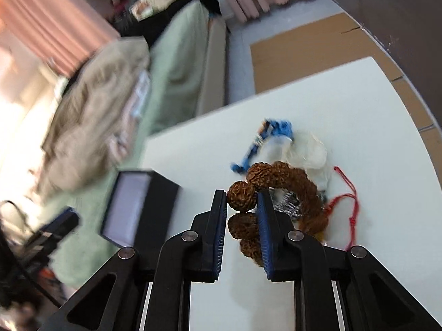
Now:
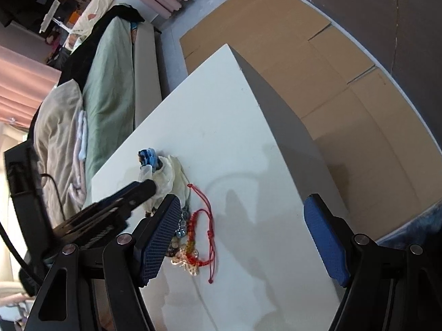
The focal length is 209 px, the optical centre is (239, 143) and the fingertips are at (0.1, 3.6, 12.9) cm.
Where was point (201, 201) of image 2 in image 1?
[347, 187]
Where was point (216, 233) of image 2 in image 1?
[358, 223]
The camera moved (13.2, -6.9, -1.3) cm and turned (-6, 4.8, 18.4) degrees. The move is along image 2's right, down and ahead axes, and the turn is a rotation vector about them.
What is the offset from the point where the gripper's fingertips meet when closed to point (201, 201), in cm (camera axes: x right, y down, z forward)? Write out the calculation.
Match in image 1: (347, 187)
Lens distortion: too large to triangulate
Estimated depth: about 21.2 cm
Right of the camera: about -4.0 cm
Down from the camera: about 6.1 cm
Offset = (right, down, depth) - fingertips = (-4.0, 6.1, 21.2) - (0.1, 3.6, 12.9) = (-4.1, 2.5, 8.3) cm
If I closed now, would that point be between the fingertips? no
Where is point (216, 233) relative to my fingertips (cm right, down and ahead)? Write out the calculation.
Match in image 1: (358, 223)
Lens distortion: too large to triangulate
Estimated depth: about 19.2 cm
Right of the camera: about -2.3 cm
Down from the camera: about 8.9 cm
Offset = (right, down, depth) - fingertips = (-2.3, 8.9, 19.2) - (0.1, 3.6, 12.9) = (-2.4, 5.3, 6.3) cm
If I closed now, would that point be between the fingertips? no
